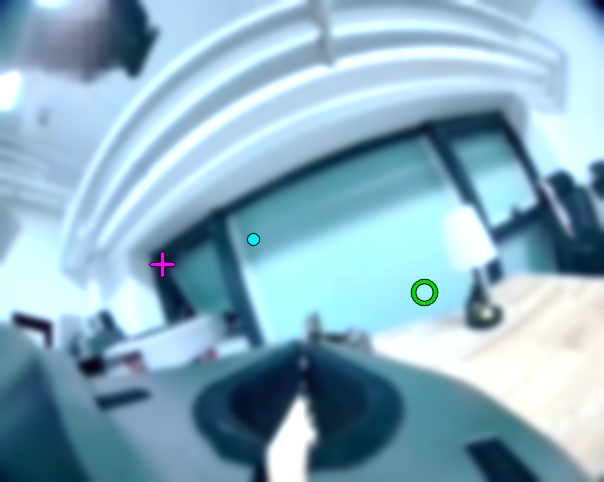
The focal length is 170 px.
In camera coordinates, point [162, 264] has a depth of 53.6 inches.
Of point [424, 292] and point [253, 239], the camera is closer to point [424, 292].
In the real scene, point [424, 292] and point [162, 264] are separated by 84.5 inches, point to point.
